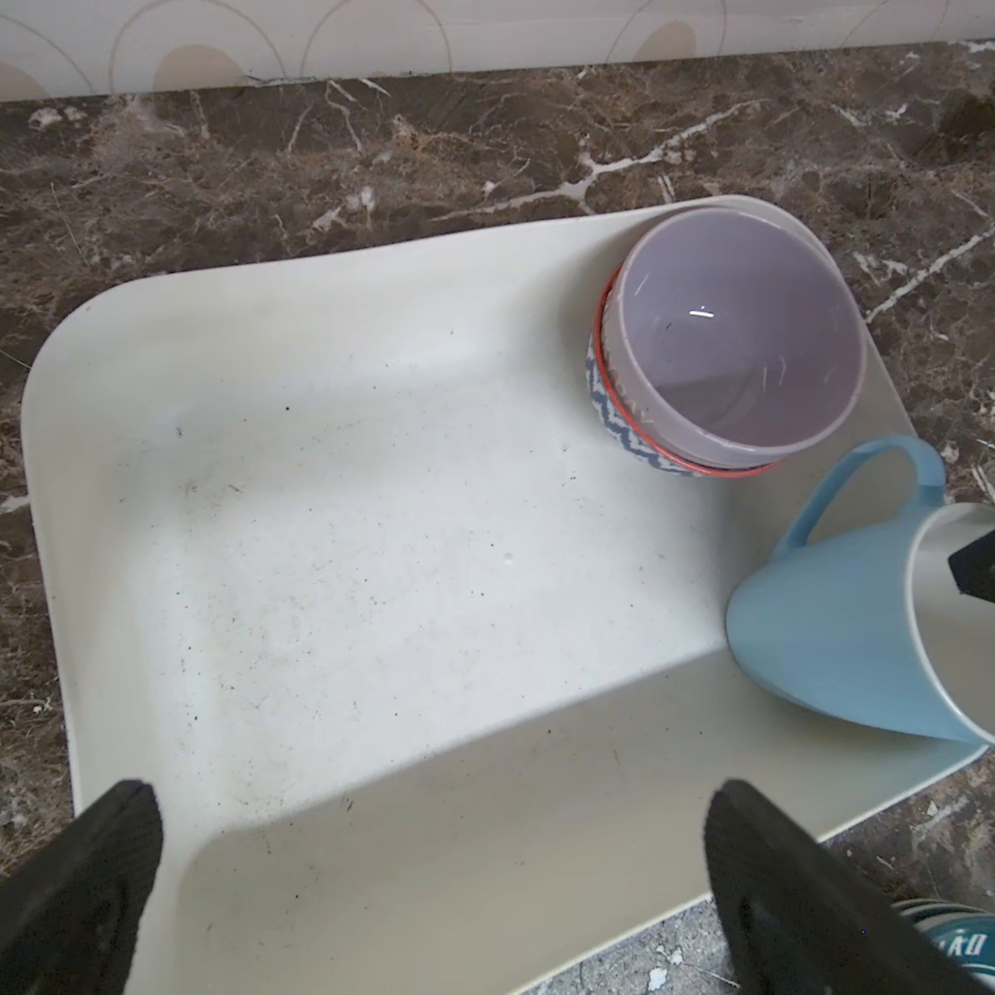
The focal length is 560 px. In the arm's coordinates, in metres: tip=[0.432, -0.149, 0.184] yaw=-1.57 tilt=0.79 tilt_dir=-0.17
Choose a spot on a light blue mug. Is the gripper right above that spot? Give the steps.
Light blue mug: pixel (856, 630)
Going straight down, the gripper lands at: (361, 740)
Offset right in the image ≈ 0.185 m
Offset up in the image ≈ 0.039 m
Image right, in the arm's axes = (cos(yaw), sin(yaw)) = (cos(-1.57), sin(-1.57)) = (0.001, -1.000)
Image up, in the arm's axes = (-sin(yaw), cos(yaw)) = (1.000, 0.001)
Move = offset right * image right + offset up * image up = 0.185 * (0.001, -1.000) + 0.039 * (1.000, 0.001) = (0.039, -0.185) m
New position = tip + move = (0.432, -0.149) + (0.039, -0.185) = (0.471, -0.334) m
Length of the move = sqrt(0.039^2 + (-0.185)^2) = 0.189 m
Lined up (within 0.02 m)? 0.189 >= 0.02, so no
